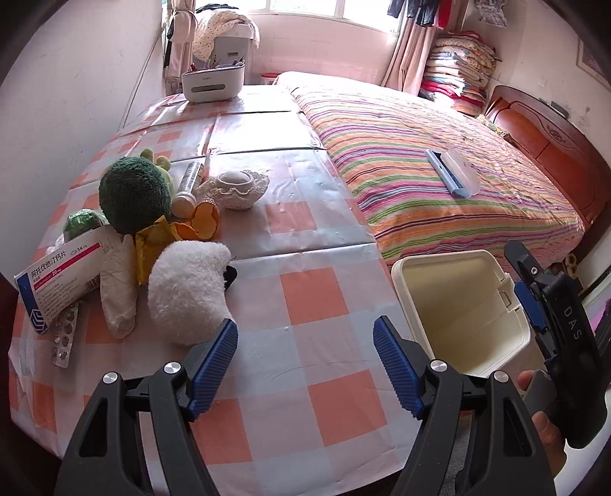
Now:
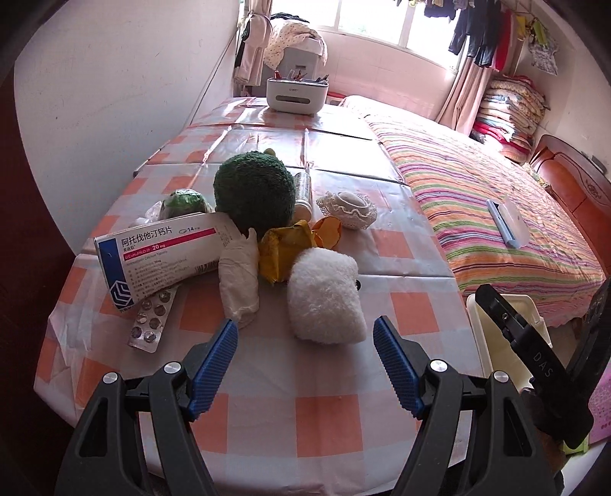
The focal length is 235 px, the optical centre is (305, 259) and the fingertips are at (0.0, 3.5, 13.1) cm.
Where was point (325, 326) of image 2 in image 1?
[176, 326]
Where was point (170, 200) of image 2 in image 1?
[66, 225]
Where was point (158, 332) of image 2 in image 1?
[68, 349]
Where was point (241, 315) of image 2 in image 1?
[119, 323]
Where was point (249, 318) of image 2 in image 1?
[131, 324]
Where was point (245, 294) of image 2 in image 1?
[118, 302]
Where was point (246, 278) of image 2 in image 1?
[117, 286]
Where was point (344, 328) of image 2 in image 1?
[198, 327]
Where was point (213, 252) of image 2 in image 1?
[98, 266]
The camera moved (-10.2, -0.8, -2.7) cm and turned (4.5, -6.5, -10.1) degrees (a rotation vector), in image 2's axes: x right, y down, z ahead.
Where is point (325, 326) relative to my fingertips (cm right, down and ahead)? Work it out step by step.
Match in image 1: (176, 326)
Lens distortion: too large to triangulate
Estimated depth ≈ 18.3 cm
Right of the camera ≈ 1.6 cm
Down from the camera ≈ 5.4 cm
Offset = (right, down, depth) - fingertips = (1.6, 5.4, 18.3) - (0.0, 3.5, 13.1) = (1.6, 1.9, 5.2) cm
Between the fingers? no
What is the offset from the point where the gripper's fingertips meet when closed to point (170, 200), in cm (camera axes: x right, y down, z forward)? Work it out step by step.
Match in image 1: (66, 225)
Lens distortion: too large to triangulate
Estimated depth ≈ 22.7 cm
Right of the camera ≈ -15.2 cm
Down from the camera ≈ -6.6 cm
Offset = (right, down, depth) - fingertips = (-15.2, -6.6, 22.7) - (0.0, 3.5, 13.1) = (-15.2, -10.1, 9.6) cm
Between the fingers? no
